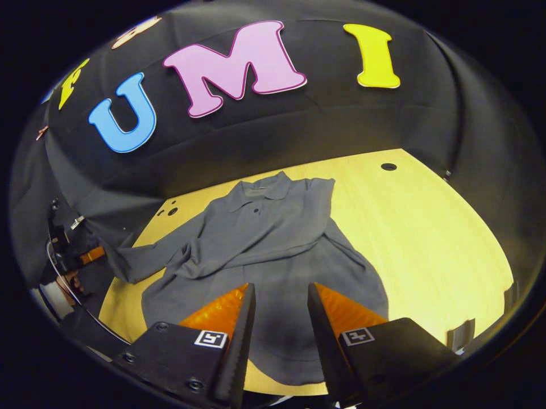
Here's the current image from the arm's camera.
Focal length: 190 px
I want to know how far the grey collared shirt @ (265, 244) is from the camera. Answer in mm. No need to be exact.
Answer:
approx. 383 millimetres
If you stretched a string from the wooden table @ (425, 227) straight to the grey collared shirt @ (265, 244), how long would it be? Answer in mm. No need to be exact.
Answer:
approx. 353 millimetres
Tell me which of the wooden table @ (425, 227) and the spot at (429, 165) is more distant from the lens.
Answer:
the spot at (429, 165)
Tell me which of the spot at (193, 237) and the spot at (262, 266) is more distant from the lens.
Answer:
the spot at (193, 237)
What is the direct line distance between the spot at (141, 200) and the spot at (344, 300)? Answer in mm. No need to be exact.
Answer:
approx. 941 millimetres
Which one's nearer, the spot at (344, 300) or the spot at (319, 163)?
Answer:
the spot at (344, 300)
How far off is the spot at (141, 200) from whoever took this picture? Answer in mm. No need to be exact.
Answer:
approx. 727 millimetres
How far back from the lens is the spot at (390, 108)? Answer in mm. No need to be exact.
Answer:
approx. 434 millimetres
